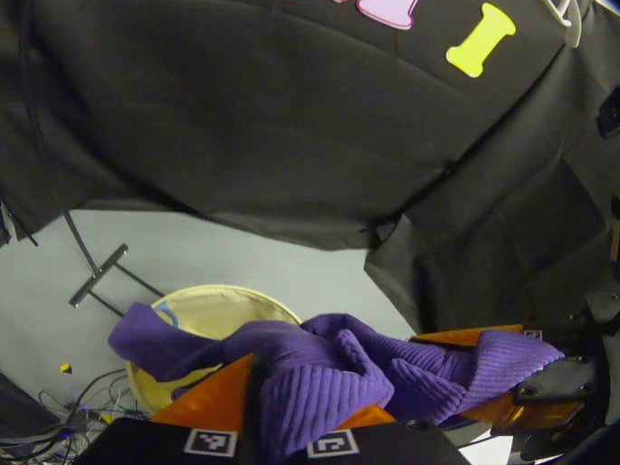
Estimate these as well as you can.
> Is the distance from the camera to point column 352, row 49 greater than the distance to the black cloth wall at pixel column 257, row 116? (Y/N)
N
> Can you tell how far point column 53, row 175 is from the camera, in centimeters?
61.9 centimeters
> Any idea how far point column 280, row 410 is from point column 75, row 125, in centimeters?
84.4 centimeters
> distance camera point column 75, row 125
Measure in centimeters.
52.6 centimeters
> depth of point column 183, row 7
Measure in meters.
0.363 meters
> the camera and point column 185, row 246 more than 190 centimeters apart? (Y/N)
N
